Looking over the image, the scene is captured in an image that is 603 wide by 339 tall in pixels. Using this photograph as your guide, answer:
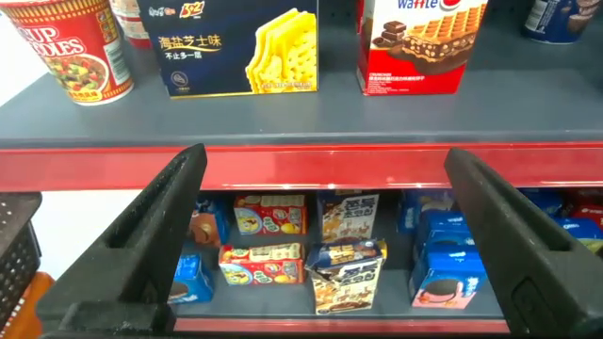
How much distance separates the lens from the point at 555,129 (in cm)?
27.9

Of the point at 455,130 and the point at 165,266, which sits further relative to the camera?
the point at 455,130

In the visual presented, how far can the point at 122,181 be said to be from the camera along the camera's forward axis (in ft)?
0.950

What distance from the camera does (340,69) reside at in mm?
374

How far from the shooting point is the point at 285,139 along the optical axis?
11.04 inches

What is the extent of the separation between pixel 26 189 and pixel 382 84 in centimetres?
35.9

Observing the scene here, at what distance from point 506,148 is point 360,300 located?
0.382 m

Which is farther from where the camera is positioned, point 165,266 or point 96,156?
point 96,156

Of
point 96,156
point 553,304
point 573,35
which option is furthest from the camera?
point 573,35

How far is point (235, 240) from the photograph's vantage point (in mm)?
643

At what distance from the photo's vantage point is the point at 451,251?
50.8 centimetres

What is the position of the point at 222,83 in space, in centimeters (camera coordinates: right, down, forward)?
(-8.1, -9.2, 32.3)

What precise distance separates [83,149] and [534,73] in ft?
1.571

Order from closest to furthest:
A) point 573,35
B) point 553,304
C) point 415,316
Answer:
1. point 553,304
2. point 573,35
3. point 415,316

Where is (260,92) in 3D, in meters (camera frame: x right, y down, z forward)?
(-0.043, -0.085, 0.332)

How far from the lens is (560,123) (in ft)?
0.941

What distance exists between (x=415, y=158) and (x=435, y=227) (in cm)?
30.5

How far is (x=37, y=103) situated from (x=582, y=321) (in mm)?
446

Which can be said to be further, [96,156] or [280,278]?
[280,278]

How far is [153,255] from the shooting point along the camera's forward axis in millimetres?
79

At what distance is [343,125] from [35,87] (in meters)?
0.358

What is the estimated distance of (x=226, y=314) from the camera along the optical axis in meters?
0.572

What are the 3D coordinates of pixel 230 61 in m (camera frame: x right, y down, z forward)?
(-0.070, -0.109, 0.307)
